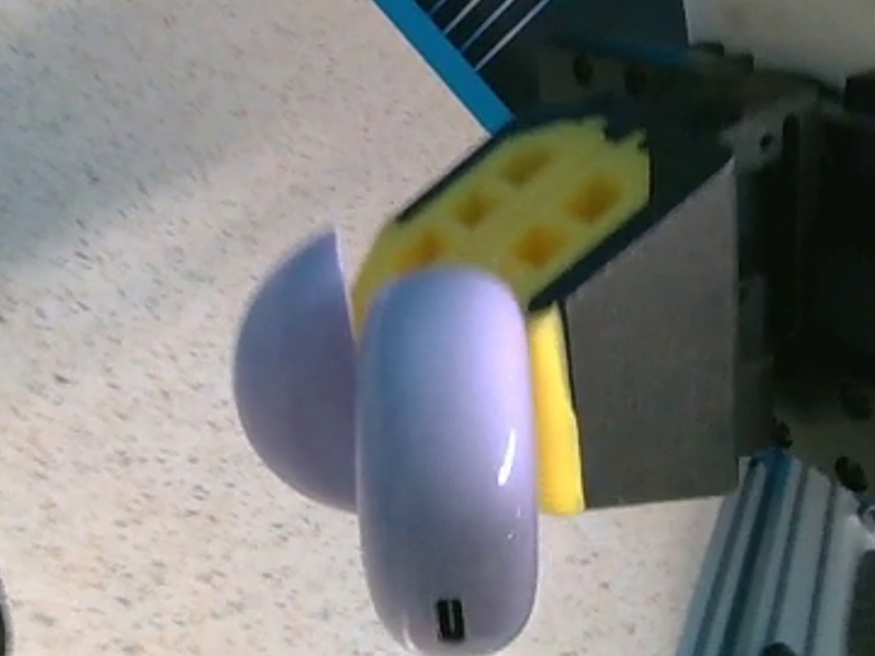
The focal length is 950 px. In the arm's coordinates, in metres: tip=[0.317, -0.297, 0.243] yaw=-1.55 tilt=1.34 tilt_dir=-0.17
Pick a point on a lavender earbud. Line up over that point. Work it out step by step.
Lavender earbud: at (448, 445)
Going straight down, the gripper lands: below the picture
Offset right in the picture ≈ -0.001 m
Offset up in the picture ≈ 0.016 m
Picture right, in the arm's axes = (cos(yaw), sin(yaw)) = (cos(-1.55), sin(-1.55)) = (0.021, -1.000)
Picture up, in the arm's axes = (-sin(yaw), cos(yaw)) = (1.000, 0.021)
Move = offset right · picture right + offset up · picture up = -0.001 · (0.021, -1.000) + 0.016 · (1.000, 0.021) = (0.016, 0.001) m
Goal = tip + move = (0.317, -0.297) + (0.016, 0.001) = (0.333, -0.296) m
Distance to move = √(0.016² + 0.001²) = 0.016 m
Already lined up (within 0.02 m)? 0.016 < 0.02, so yes
